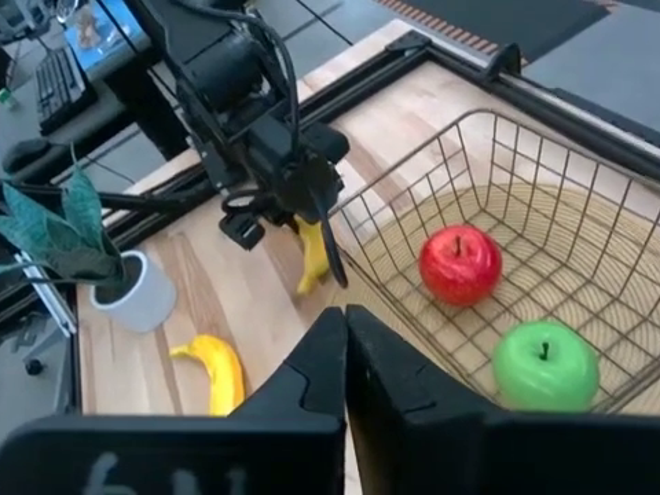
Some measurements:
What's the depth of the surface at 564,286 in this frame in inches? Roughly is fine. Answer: About 19 inches.
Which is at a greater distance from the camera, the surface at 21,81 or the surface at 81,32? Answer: The surface at 21,81.
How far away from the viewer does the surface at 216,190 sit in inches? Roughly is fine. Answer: About 31 inches.
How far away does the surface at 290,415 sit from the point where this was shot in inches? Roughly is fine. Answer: About 2 inches.
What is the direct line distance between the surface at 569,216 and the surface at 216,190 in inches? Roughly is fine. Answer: About 21 inches.
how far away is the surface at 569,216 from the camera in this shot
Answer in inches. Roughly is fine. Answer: About 20 inches.
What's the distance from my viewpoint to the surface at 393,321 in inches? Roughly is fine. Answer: About 20 inches.
